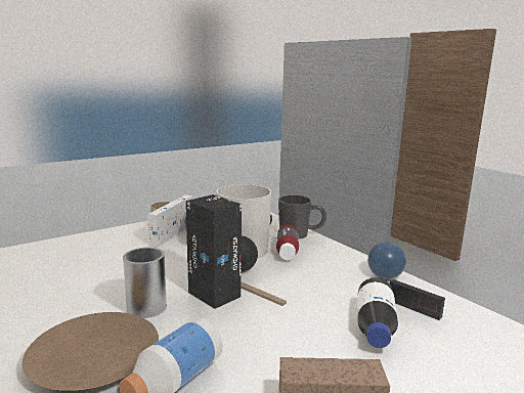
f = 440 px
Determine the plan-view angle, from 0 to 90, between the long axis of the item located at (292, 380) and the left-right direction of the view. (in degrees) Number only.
0
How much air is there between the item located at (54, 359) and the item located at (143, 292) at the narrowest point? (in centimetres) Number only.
1.3
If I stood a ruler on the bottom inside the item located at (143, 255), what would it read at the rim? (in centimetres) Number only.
8.6
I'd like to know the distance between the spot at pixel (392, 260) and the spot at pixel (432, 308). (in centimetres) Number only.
11.3
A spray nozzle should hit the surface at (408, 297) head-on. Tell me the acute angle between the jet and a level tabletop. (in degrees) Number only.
0
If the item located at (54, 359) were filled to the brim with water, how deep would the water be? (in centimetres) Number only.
1.1
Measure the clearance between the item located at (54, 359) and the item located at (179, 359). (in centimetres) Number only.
1.1
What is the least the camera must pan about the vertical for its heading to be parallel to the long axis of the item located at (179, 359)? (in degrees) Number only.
34
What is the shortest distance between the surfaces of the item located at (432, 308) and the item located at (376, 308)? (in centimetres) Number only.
2.5
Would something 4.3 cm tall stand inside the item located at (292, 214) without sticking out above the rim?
Yes.
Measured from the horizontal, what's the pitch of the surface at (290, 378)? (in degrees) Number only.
2
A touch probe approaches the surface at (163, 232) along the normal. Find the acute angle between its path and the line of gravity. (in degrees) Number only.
90
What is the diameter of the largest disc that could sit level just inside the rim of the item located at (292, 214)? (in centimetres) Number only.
6.7
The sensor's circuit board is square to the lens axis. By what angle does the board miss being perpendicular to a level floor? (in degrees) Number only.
16
